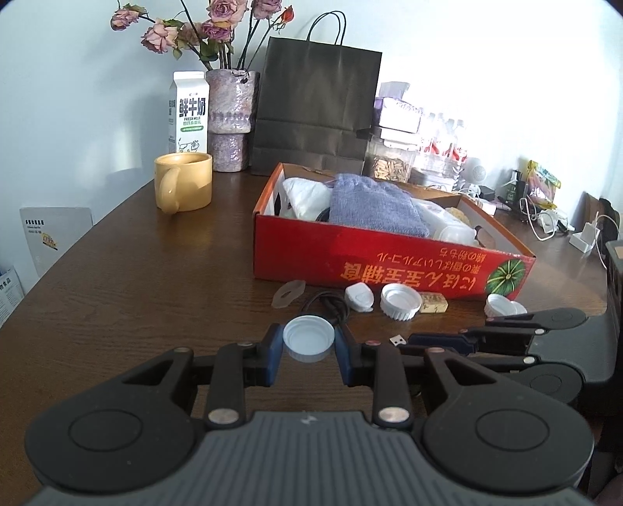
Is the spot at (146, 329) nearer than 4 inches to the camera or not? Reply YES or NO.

NO

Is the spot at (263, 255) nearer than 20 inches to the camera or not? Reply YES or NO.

YES

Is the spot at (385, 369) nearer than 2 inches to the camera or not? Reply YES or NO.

NO

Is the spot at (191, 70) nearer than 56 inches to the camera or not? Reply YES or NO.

YES

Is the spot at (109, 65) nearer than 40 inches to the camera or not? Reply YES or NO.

YES

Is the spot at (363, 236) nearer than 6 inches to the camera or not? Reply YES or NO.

NO

